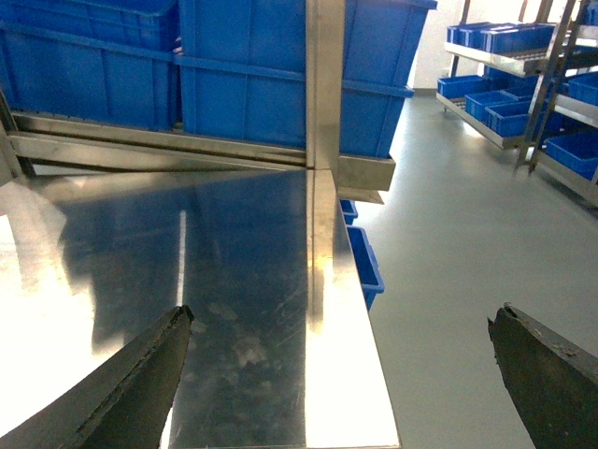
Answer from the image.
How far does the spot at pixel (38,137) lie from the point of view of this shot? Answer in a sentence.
In this image, the depth of the spot at pixel (38,137) is roughly 28.3 inches.
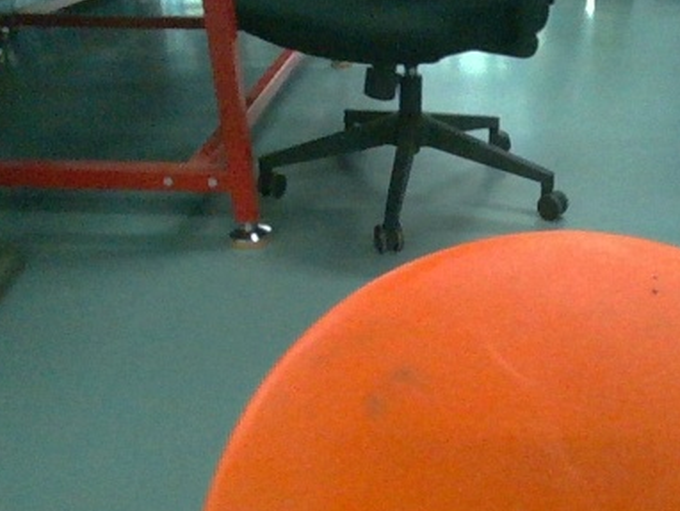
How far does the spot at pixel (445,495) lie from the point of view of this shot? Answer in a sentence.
In this image, the depth of the spot at pixel (445,495) is roughly 3.6 inches.
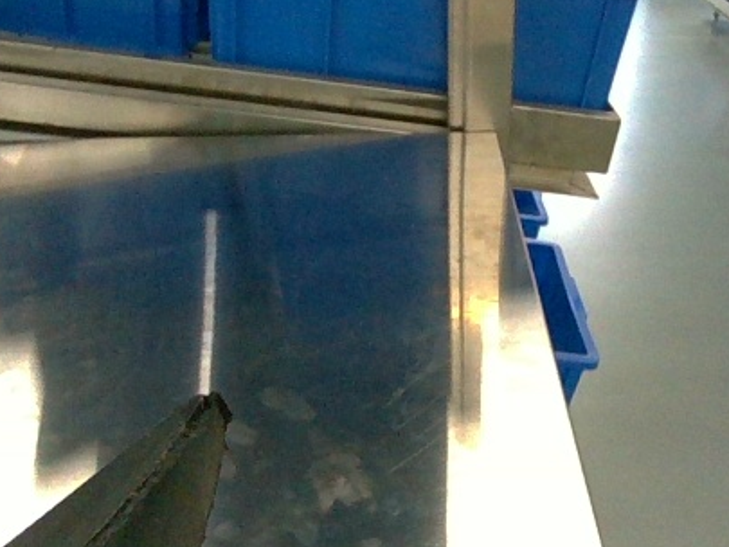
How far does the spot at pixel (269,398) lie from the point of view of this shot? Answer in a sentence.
In this image, the depth of the spot at pixel (269,398) is roughly 16.5 inches.
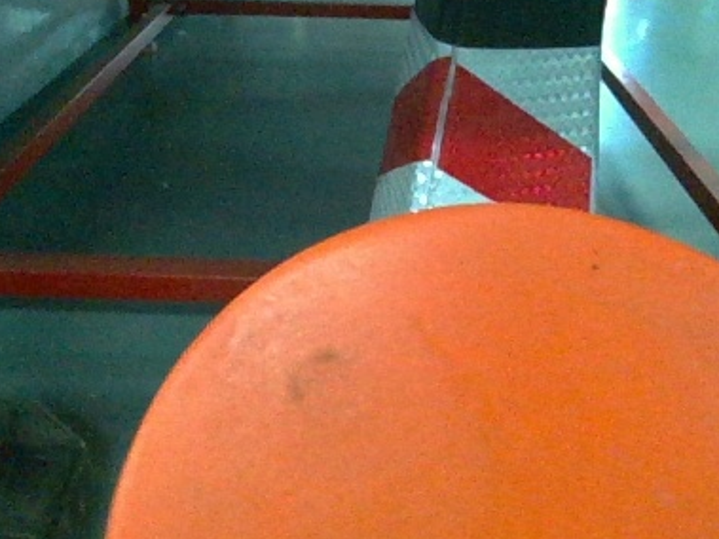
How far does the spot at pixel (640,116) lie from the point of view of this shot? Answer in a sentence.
In this image, the depth of the spot at pixel (640,116) is roughly 58.0 inches.
